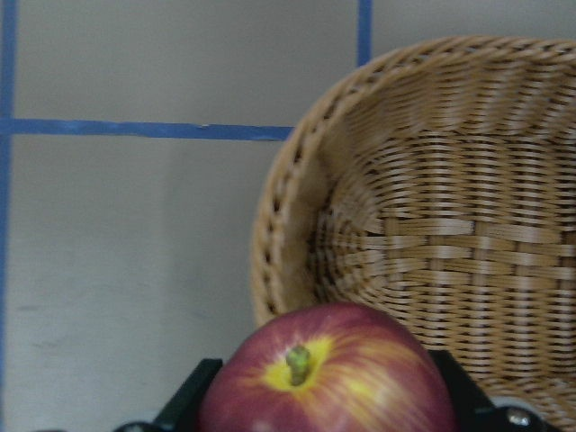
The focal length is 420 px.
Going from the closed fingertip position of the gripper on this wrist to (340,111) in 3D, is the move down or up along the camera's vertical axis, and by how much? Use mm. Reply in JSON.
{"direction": "up", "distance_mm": 112}

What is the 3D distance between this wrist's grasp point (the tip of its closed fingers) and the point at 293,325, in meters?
0.026

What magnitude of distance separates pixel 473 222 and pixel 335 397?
0.199m

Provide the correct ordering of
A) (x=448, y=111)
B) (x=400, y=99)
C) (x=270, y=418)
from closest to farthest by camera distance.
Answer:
(x=270, y=418), (x=400, y=99), (x=448, y=111)

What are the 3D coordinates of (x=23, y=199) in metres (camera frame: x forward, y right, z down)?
(0.269, -0.171, -0.011)

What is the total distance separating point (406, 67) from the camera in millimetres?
224

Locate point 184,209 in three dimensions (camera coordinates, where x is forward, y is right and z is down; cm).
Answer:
(27.6, -7.0, -0.4)

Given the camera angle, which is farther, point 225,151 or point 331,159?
point 225,151

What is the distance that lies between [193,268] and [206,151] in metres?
0.078

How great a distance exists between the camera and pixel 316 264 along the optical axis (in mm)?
271

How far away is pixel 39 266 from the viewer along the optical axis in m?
0.270

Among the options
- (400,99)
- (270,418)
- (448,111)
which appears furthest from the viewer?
(448,111)

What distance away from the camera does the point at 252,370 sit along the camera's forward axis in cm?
13.7

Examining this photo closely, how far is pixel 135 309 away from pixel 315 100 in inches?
7.21

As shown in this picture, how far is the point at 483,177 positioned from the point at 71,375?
30.3 cm

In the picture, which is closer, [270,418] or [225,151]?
[270,418]

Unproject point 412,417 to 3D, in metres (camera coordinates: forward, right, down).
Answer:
(0.119, 0.035, 0.057)

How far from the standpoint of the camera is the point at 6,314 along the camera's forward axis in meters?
0.269

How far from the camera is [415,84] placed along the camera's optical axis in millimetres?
236

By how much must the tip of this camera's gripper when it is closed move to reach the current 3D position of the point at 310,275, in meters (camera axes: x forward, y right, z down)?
(0.108, 0.001, -0.019)

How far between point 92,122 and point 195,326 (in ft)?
0.489

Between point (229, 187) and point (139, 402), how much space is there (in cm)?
15.4

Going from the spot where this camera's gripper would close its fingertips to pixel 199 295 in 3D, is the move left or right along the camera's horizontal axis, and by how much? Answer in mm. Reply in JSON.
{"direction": "left", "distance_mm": 72}

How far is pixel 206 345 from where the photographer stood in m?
0.279

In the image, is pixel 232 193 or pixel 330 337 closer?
pixel 330 337

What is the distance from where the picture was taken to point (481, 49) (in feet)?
0.752

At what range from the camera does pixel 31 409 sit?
0.890 feet
